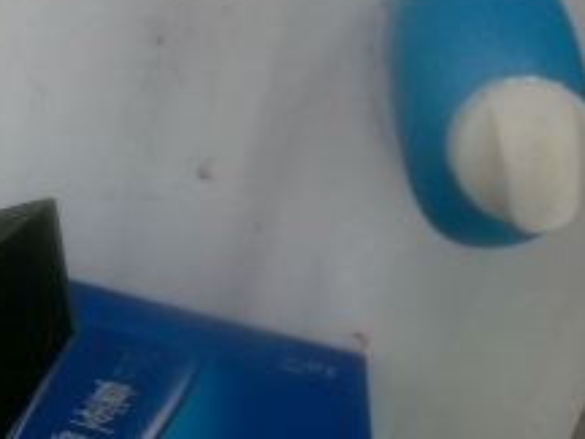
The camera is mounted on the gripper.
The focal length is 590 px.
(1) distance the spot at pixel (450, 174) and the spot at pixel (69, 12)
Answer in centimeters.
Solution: approx. 25.1 cm
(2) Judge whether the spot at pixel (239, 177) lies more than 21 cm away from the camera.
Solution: yep
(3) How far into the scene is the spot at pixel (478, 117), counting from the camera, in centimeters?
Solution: approx. 13.1 cm
